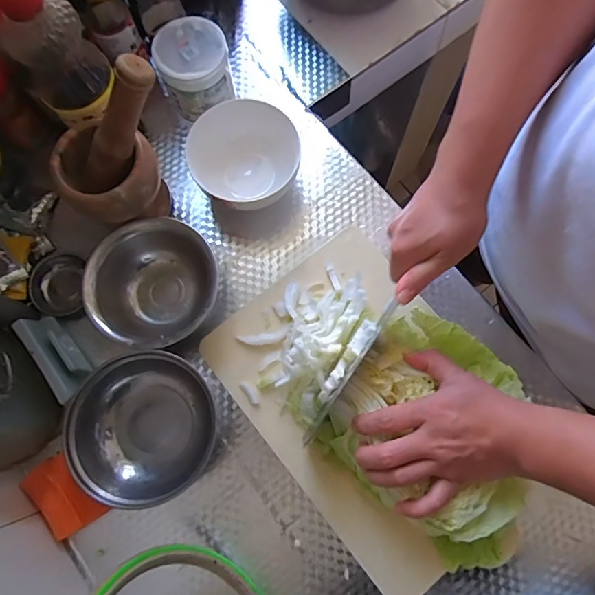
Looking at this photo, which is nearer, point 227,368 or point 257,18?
point 227,368

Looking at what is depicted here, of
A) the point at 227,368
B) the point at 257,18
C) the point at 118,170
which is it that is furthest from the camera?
the point at 257,18

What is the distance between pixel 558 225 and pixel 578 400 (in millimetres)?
252

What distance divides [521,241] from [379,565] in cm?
34.8

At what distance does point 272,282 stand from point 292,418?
15.7cm

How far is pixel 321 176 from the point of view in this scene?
1.827 ft

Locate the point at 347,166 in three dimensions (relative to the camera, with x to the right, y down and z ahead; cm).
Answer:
(6.4, -16.5, 56.1)

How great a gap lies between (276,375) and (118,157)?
275 mm

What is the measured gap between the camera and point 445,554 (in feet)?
1.43

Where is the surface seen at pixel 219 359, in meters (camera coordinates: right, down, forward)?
(-0.089, 0.071, 0.507)

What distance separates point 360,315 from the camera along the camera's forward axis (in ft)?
1.64

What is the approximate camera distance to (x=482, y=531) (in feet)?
1.34

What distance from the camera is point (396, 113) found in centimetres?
105.4

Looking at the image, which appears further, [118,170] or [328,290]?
[328,290]

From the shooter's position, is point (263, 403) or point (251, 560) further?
point (251, 560)

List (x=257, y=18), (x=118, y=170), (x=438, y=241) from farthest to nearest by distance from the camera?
(x=257, y=18), (x=118, y=170), (x=438, y=241)

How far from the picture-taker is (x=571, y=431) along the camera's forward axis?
0.34 m

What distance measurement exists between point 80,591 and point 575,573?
0.50 m

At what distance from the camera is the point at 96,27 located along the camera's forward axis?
548mm

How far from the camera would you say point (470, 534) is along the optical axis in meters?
0.40

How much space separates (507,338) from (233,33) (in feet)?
1.75

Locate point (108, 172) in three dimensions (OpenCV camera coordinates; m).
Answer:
(-0.188, -0.125, 0.445)

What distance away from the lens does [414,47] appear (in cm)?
62.9
